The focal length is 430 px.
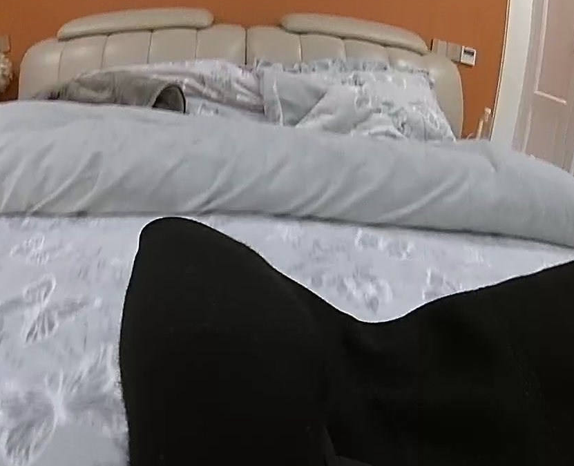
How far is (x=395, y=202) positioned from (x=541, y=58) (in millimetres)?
1826

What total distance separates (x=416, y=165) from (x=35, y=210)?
0.780 meters

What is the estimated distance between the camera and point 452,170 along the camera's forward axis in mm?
843

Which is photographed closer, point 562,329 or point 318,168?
point 562,329

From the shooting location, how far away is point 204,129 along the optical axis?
0.888 meters

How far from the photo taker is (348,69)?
1524mm

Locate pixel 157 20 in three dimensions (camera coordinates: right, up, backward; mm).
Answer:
(-495, 894, -1533)

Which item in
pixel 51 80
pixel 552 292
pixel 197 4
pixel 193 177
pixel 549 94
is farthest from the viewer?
pixel 549 94

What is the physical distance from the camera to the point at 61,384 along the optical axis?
1.232 feet

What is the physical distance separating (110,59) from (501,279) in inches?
59.10

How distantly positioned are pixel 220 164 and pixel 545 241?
2.431ft

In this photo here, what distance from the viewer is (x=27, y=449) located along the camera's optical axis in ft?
0.960

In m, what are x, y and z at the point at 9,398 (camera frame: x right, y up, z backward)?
(-0.284, -0.158, -0.343)

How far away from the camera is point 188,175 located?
0.793 m

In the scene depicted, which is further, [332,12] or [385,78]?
[332,12]

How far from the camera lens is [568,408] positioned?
14.6 cm

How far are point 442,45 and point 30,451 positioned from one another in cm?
222.8

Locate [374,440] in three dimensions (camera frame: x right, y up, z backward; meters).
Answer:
(0.033, -0.073, -0.139)

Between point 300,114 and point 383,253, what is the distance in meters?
0.613

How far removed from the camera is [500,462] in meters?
0.131

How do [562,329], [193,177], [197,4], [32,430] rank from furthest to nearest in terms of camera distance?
[197,4], [193,177], [32,430], [562,329]

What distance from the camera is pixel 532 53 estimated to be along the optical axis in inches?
75.29

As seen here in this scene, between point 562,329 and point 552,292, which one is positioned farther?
point 552,292
